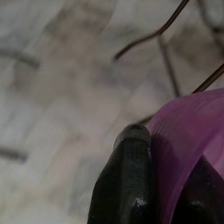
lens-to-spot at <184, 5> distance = 84 cm
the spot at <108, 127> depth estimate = 89 cm
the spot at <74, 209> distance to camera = 76 cm
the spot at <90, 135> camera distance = 88 cm
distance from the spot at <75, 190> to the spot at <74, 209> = 6 cm
